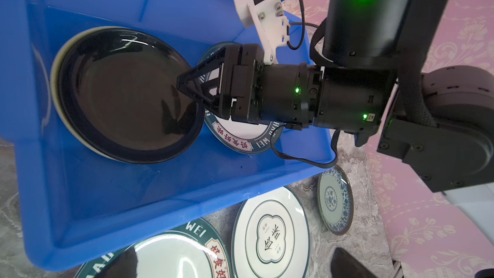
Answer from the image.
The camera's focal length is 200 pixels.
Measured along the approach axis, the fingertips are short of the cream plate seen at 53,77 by 13.4 centimeters.
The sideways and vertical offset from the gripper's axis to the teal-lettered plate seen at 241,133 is 1.5 centimeters to the right and 4.5 centimeters down.
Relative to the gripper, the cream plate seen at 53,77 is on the left.
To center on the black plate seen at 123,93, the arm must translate left.
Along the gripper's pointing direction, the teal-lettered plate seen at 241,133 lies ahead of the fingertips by 24.1 centimeters.
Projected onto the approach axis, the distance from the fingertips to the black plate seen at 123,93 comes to 16.7 centimeters.
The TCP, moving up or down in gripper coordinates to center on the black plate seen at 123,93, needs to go 3.5 centimeters up.
